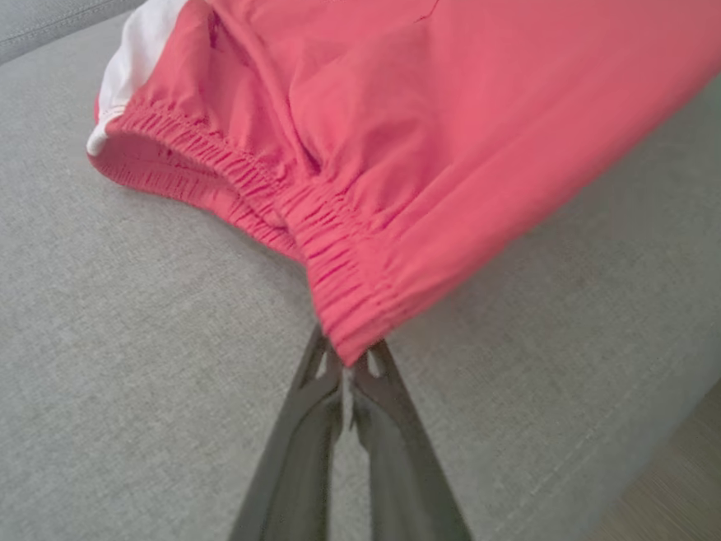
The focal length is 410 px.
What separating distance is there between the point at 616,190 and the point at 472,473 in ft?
0.505

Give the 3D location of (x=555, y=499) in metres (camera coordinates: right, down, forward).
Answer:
(0.073, 0.086, 0.153)

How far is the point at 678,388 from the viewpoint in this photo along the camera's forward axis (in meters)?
0.178

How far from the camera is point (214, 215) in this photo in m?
0.188

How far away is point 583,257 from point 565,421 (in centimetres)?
7.3

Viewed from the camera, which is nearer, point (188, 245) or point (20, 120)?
point (188, 245)

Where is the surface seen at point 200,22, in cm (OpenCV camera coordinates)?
(-7.8, -12.0, 18.7)

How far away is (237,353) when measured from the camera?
0.157 m

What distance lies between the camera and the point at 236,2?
0.707 ft

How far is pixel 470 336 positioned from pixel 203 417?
0.353ft

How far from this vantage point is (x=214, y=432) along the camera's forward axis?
145 millimetres

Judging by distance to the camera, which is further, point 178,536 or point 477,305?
point 477,305

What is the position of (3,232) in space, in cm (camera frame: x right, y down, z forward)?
(-17.7, -1.9, 18.6)

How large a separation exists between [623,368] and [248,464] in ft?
0.506

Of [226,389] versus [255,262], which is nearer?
[226,389]

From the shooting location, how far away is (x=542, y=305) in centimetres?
17.6

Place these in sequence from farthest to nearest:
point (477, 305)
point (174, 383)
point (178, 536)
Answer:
point (477, 305), point (174, 383), point (178, 536)

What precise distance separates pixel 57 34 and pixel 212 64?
40.0 centimetres

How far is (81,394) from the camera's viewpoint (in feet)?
0.484

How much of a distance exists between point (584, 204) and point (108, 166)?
0.757 ft

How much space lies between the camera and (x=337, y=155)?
0.435ft

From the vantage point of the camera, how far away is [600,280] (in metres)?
0.184

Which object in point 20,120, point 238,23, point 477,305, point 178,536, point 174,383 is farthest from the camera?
point 20,120
